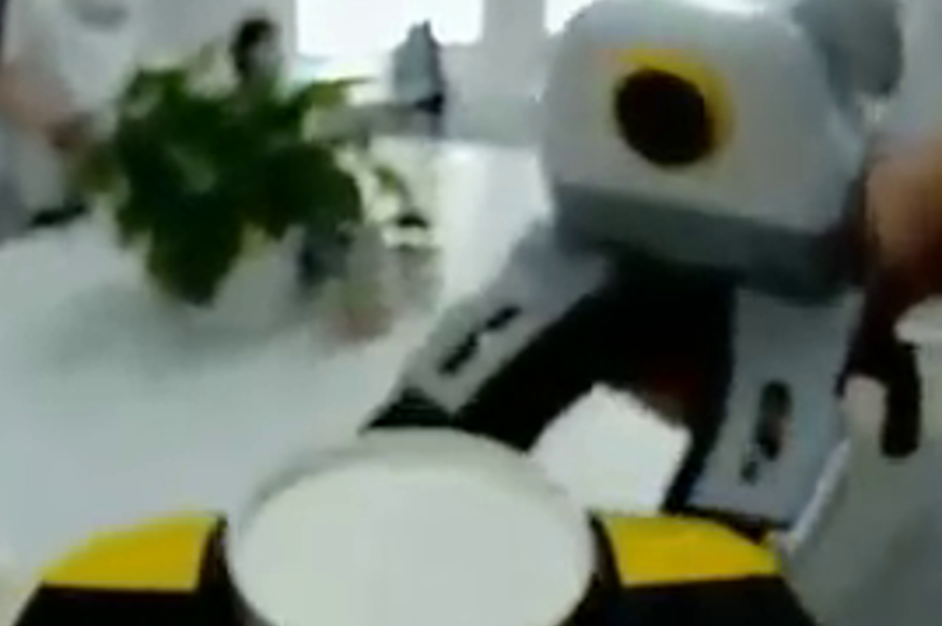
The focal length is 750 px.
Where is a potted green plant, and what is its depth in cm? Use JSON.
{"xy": [222, 173], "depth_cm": 74.8}
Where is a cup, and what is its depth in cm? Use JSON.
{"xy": [407, 568], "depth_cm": 9.0}
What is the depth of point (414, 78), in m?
2.38
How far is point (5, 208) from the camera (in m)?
2.19
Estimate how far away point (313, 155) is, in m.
0.80
